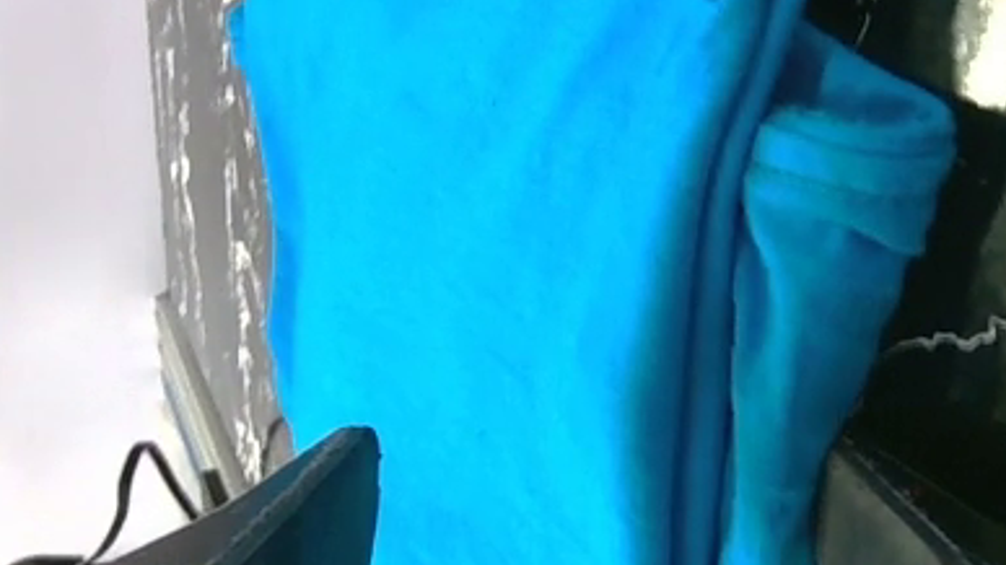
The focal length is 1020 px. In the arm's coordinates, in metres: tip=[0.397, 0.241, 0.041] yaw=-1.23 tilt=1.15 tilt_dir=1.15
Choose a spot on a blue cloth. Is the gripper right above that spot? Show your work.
Blue cloth: at (602, 213)
Going straight down, the gripper lands at: (610, 442)
Error right in the picture ≈ -0.004 m
Error up in the picture ≈ 0.034 m
Picture right, in the arm's axes = (cos(yaw), sin(yaw)) = (cos(-1.23), sin(-1.23)) = (0.334, -0.942)
Picture up, in the arm's axes = (-sin(yaw), cos(yaw)) = (0.942, 0.334)
Move = error right × picture right + error up × picture up = -0.004 × (0.334, -0.942) + 0.034 × (0.942, 0.334) = (0.031, 0.015) m
Target = tip + move = (0.397, 0.241) + (0.031, 0.015) = (0.428, 0.256) m
Distance to move = √(0.031² + 0.015²) = 0.034 m
Lined up (within 0.02 m)? 0.034 ≥ 0.02, so no
